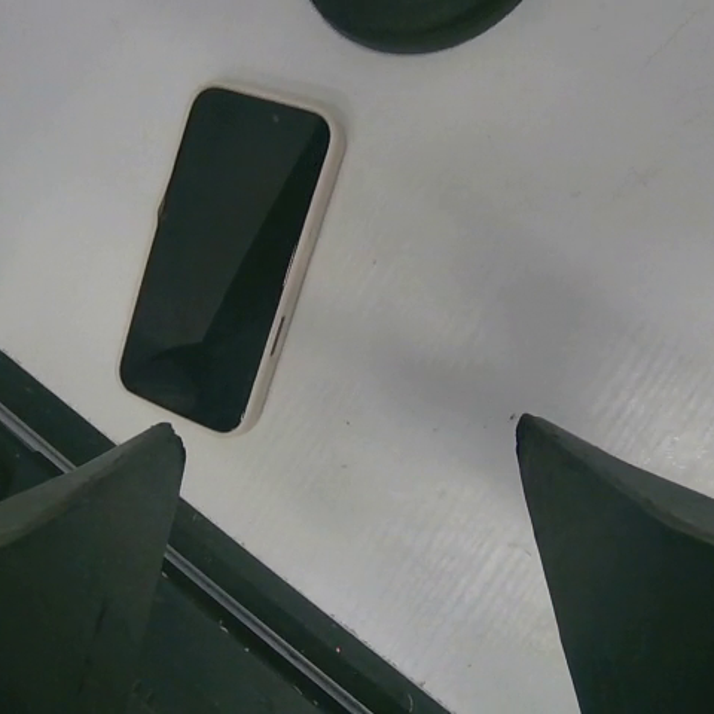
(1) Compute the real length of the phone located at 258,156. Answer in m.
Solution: 0.148 metres
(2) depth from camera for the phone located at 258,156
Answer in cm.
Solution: 25.1 centimetres
